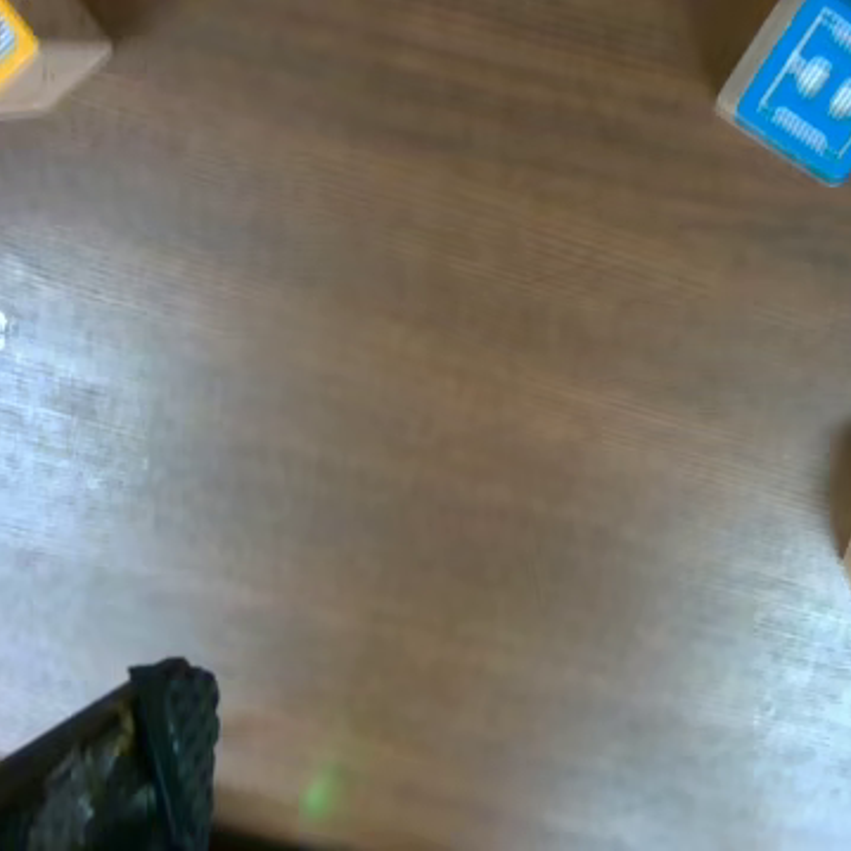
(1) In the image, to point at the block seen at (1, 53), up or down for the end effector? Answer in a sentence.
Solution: For the fingers to point right at the block seen at (1, 53), the wrist-cam view says move up.
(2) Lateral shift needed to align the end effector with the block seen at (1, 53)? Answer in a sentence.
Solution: Taken left-right from the claw, the block seen at (1, 53) is located 12.1cm to the left.
